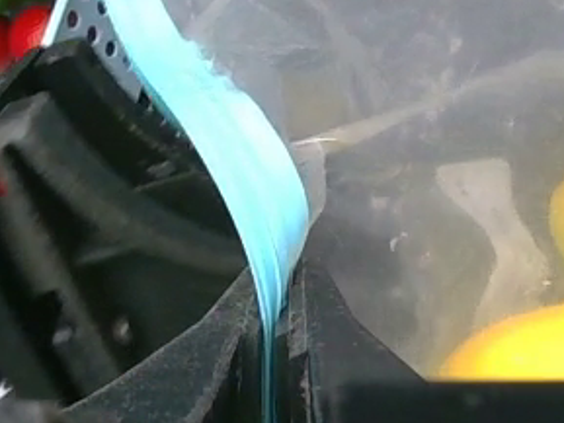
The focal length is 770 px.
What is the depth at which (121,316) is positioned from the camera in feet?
0.641

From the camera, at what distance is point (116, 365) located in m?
0.188

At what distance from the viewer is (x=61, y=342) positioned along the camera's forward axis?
0.190 meters

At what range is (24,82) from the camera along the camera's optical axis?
20.3cm

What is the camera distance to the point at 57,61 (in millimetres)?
210

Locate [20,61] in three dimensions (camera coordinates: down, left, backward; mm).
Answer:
(-41, 71, -211)

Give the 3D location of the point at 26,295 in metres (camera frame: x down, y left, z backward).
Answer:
(0.020, 0.061, -0.187)

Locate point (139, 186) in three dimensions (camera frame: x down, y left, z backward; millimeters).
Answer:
(-7, 40, -221)

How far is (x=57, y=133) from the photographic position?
17.3 centimetres

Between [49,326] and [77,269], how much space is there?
19 mm

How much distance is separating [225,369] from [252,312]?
0.026 meters

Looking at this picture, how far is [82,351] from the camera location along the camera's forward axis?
0.616 ft

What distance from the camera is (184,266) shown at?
0.189 metres

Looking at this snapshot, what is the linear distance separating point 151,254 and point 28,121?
0.138 ft

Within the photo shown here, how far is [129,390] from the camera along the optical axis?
90 mm

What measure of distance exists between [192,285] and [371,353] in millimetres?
100
